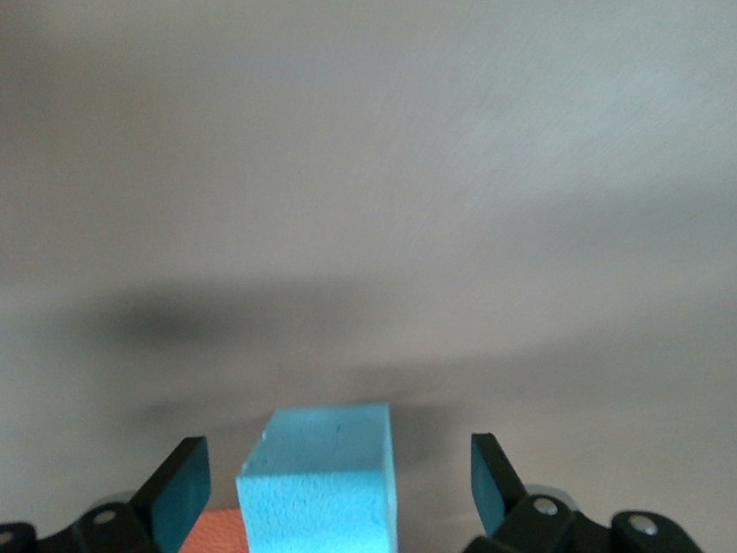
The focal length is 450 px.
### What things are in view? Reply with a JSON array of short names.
["light blue block", "orange-red block", "black gripper fingers with blue pads", "grey surface"]

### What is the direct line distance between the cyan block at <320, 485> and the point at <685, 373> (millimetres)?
185 mm

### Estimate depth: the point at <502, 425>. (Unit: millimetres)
226 mm

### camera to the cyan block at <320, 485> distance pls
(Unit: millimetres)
166 mm

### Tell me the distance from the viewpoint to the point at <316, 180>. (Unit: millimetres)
213 mm

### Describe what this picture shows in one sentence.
A light blue foam-like block sits between the two black fingers of a gripper, with part of an orange-red block beside it and a plain grey surface behind.

